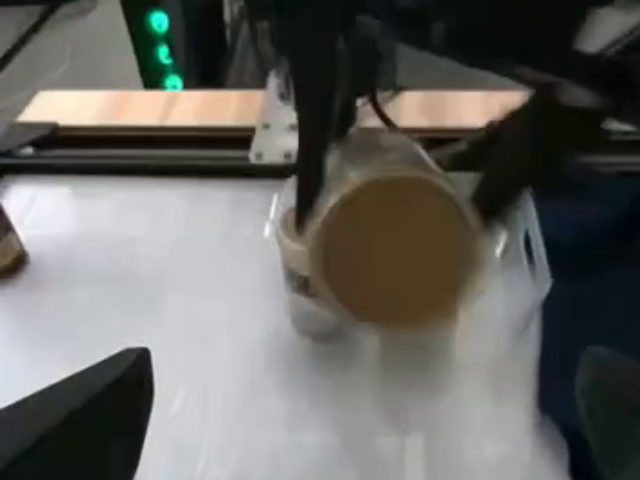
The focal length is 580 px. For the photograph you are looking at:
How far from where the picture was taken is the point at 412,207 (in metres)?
0.19

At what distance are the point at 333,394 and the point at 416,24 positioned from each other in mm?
297

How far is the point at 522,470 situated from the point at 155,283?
1.104 feet

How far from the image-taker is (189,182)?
62.4 cm

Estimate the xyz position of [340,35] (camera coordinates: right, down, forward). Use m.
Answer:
(0.007, -0.067, 0.196)

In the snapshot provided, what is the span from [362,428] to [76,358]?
237 millimetres

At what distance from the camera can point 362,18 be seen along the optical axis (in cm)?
20.6

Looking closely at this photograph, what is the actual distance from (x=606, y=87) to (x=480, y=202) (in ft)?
0.19

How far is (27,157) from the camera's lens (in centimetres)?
65.4

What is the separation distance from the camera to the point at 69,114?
0.73m

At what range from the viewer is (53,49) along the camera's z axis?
112.97 inches

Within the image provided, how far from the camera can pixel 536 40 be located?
0.608 feet

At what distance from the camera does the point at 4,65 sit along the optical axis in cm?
278.6

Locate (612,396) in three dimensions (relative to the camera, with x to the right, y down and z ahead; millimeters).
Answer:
(47, 25, 93)

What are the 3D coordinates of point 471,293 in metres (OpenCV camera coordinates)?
(0.052, 0.019, 0.199)

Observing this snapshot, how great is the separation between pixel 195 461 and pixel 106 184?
0.35 meters

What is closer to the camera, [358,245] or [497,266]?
[358,245]

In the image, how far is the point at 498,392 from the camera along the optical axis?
421mm

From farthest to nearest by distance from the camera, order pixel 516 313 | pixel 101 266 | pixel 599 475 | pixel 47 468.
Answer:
1. pixel 101 266
2. pixel 516 313
3. pixel 599 475
4. pixel 47 468

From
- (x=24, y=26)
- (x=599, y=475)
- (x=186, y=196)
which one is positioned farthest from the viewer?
(x=24, y=26)

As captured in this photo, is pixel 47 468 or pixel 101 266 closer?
pixel 47 468

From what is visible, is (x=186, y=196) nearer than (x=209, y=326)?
No

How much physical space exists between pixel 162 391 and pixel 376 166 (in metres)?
0.31
